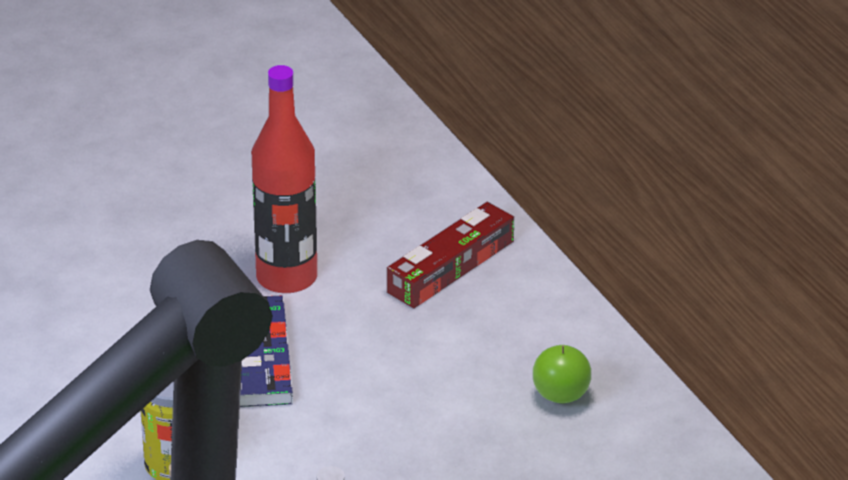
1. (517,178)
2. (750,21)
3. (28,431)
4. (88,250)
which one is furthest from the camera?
(750,21)

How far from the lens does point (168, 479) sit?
3.34 m

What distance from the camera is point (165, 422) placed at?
10.772ft

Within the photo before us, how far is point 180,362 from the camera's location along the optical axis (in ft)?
9.48

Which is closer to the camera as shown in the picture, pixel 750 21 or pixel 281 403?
pixel 281 403

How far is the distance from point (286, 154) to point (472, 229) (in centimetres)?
28.3

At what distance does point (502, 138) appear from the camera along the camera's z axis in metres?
5.29

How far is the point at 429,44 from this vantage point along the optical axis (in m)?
5.52

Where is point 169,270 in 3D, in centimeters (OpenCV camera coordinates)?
(-25.0, 3.0, 291.9)

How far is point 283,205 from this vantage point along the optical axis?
3.54m

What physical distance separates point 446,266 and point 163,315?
30.40 inches

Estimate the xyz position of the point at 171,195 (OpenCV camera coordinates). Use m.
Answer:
(-0.321, -0.057, 3.775)

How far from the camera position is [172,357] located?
288.0 centimetres

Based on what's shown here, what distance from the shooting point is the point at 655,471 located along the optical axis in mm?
3368

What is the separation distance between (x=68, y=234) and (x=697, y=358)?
56.21 inches

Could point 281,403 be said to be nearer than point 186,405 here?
No

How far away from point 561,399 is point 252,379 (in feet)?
1.18
